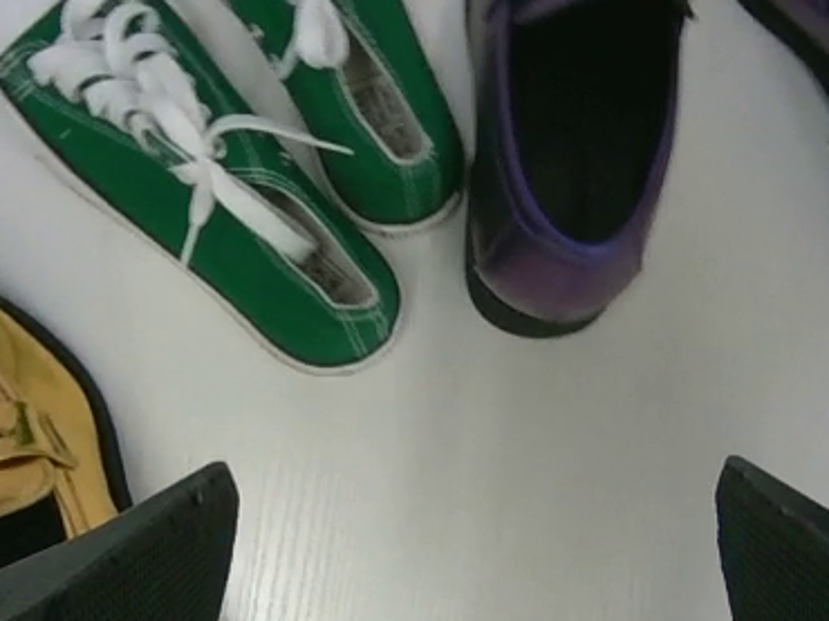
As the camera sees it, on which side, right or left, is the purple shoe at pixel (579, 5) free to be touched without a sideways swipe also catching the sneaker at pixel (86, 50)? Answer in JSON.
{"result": "right"}
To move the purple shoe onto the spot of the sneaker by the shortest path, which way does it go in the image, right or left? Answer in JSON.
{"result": "left"}
